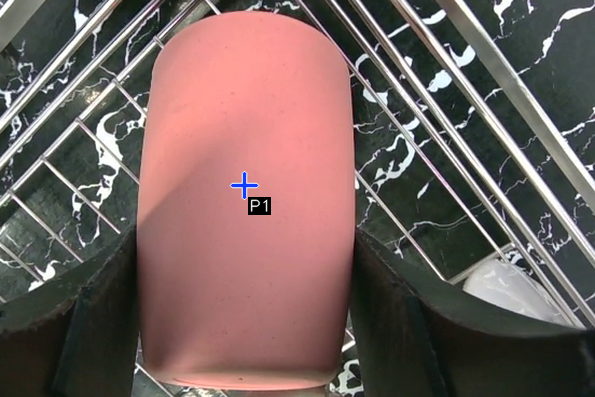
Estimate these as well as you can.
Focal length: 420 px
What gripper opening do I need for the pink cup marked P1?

Approximately 2.5 inches

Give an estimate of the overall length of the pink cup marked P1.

Approximately 4.2 inches

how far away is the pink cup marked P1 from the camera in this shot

Approximately 4.2 inches

